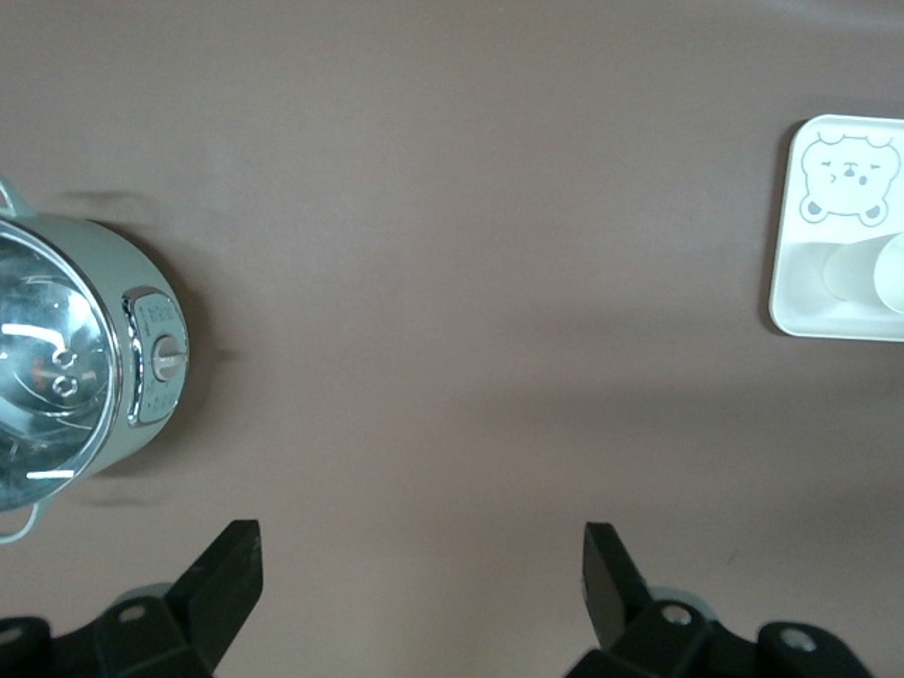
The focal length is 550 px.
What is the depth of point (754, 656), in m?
0.10
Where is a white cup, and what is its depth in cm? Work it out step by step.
Position in the image: (865, 271)
Opposite edges: (863, 240), (863, 302)
Apparent size = 302 − 240 = 62 px
Physical size ≈ 6.0 cm
Distance from the camera = focal length × physical size ÷ apparent size = 550 × 6.0 ÷ 62 = 53.2 cm
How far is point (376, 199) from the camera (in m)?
0.55
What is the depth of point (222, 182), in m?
0.54
